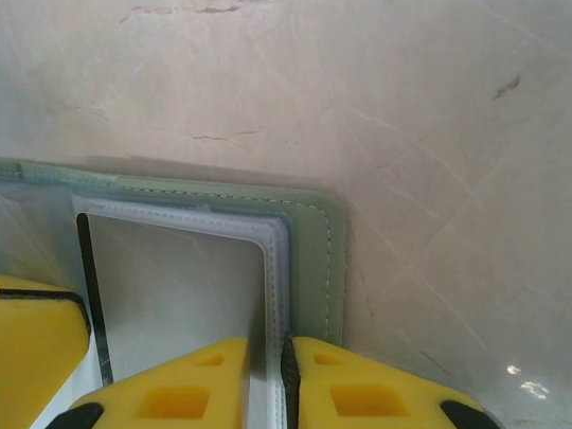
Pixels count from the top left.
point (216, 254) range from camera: 9.2 cm.
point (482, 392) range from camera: 8.7 cm.
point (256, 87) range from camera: 8.6 cm.
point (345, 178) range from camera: 8.5 cm.
